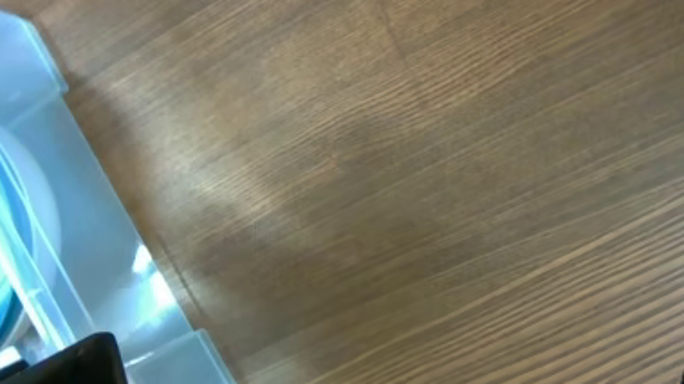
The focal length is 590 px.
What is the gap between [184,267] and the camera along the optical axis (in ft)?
1.465

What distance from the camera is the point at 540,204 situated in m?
0.369

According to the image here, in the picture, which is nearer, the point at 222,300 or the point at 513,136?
the point at 513,136

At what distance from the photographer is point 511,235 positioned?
0.376 metres

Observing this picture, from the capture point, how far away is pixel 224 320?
44.1 centimetres

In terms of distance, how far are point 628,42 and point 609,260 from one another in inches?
5.51

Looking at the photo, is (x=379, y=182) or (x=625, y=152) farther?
(x=379, y=182)

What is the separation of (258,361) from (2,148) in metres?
0.213

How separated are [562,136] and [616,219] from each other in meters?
0.063

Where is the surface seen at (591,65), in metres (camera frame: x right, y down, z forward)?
(0.159, -0.080, 0.352)

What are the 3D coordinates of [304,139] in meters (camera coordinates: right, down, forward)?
(-0.025, -0.037, 0.412)

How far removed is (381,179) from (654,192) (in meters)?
0.177

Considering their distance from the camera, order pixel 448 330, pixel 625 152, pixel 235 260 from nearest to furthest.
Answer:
pixel 625 152 < pixel 448 330 < pixel 235 260

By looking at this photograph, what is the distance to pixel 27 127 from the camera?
1.309 ft

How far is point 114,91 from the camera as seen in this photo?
451mm

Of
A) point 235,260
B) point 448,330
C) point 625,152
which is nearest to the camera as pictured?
point 625,152

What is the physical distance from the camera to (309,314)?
16.62 inches

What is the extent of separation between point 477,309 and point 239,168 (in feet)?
0.630

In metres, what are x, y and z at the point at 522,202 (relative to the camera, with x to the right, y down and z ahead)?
(0.118, 0.007, 0.372)

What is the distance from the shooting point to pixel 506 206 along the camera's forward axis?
0.376 meters

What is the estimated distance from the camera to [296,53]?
408mm

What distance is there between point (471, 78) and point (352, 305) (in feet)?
0.573

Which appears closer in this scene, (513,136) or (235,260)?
(513,136)
